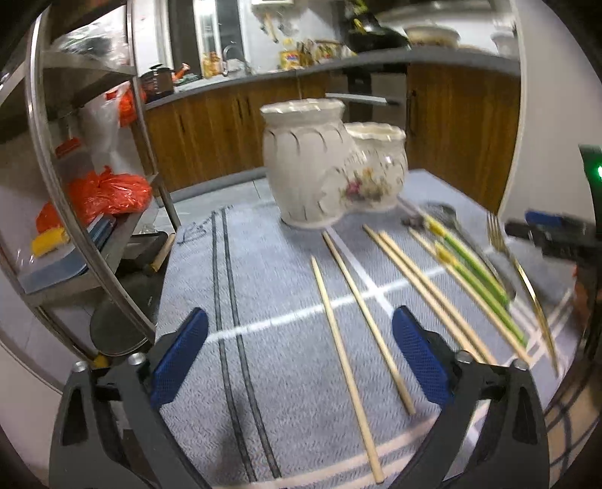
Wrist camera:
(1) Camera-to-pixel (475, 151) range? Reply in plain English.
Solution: Close to 416 millimetres.
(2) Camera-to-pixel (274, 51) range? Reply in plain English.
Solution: Close to 1506 millimetres.
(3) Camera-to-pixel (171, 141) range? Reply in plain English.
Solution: Close to 1299 millimetres.
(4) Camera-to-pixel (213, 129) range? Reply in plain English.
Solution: Close to 1358 millimetres.
